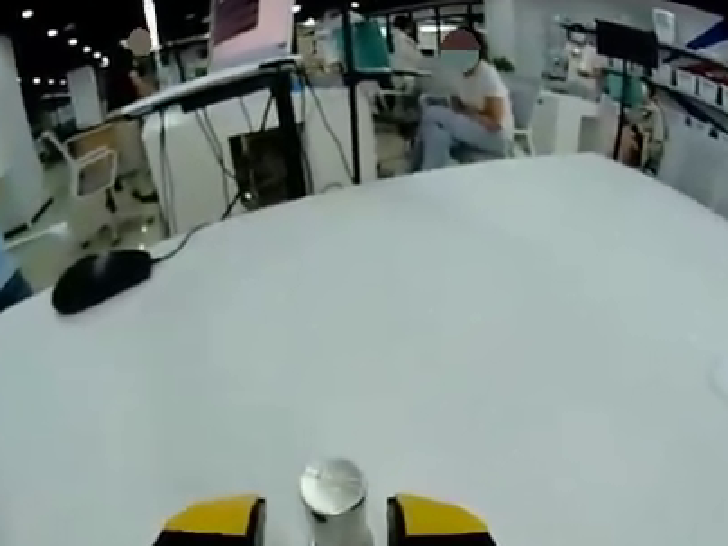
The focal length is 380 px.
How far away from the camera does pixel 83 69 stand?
11.404 feet

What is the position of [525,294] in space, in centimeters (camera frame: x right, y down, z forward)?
(12.7, 1.3, 28.1)

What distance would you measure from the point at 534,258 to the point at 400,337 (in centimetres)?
17.0

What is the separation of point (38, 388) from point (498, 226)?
17.63 inches

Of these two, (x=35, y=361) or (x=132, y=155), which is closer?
(x=35, y=361)

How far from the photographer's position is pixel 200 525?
0.242ft

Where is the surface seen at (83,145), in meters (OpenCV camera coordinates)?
(-2.592, -1.362, 2.785)

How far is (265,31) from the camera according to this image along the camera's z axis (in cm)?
48.6

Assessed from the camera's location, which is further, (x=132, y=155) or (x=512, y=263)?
(x=132, y=155)

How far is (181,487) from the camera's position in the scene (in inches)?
5.84

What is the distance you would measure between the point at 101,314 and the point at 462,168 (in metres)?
0.516

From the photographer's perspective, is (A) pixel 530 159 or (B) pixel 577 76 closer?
(A) pixel 530 159

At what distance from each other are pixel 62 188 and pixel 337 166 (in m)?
4.155

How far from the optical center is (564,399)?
19.2 centimetres

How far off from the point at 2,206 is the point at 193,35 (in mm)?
3120

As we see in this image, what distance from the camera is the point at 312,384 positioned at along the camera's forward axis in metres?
0.209

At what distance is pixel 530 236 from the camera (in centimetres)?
36.7

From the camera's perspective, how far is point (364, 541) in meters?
0.109

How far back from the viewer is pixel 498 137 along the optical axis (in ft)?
5.884

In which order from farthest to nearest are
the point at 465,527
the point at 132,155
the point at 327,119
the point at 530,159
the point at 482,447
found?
the point at 132,155, the point at 327,119, the point at 530,159, the point at 482,447, the point at 465,527

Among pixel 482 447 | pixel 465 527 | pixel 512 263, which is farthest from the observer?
pixel 512 263

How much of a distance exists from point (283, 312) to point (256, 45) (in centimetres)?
47.3

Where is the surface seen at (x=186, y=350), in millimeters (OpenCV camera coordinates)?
(-121, 51, 236)
